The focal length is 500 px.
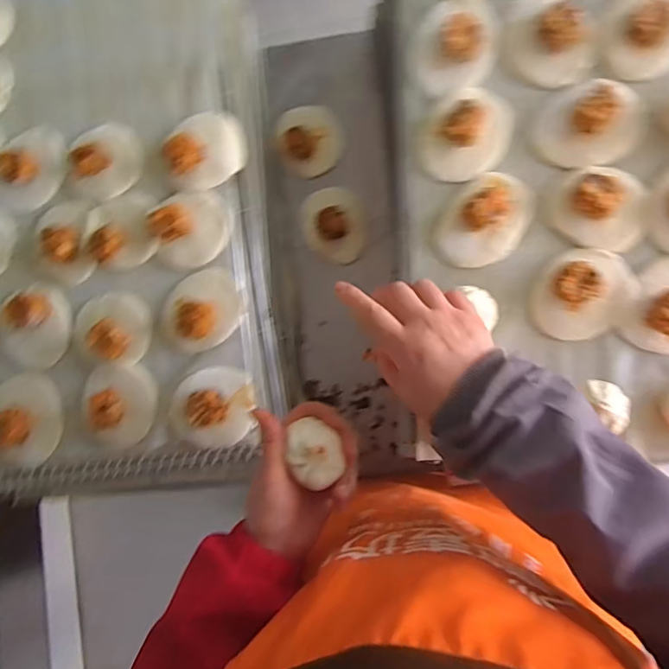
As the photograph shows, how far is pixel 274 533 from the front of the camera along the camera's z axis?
39.7 centimetres

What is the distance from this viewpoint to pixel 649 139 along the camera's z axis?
511 mm

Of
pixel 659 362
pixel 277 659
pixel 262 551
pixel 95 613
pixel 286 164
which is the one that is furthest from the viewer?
pixel 95 613

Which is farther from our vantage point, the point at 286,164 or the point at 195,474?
the point at 286,164

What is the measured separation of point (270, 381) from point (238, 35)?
1.438 ft

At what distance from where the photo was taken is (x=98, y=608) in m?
1.59

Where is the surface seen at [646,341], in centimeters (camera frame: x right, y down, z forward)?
(30.9, 0.7, 49.4)

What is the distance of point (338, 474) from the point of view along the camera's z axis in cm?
40.2

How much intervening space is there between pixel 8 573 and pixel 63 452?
0.978ft

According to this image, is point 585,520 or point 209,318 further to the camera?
point 209,318

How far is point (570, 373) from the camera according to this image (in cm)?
51.5

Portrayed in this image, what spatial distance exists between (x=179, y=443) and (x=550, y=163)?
51.8 cm

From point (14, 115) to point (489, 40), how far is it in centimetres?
57.9

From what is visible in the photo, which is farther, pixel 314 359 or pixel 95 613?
pixel 95 613

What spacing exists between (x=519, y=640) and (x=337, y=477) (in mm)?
171

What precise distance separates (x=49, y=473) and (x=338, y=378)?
1.248 feet

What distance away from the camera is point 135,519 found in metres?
1.67

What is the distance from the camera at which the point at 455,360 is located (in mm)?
370

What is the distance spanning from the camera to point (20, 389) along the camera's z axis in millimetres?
614

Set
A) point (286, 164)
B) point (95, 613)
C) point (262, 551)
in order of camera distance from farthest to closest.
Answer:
point (95, 613) → point (286, 164) → point (262, 551)

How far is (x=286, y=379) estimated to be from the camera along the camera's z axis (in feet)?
2.04

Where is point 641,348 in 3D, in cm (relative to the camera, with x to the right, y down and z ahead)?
(30.5, 1.4, 49.6)

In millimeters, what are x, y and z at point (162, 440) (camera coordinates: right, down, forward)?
(-203, 125, 590)
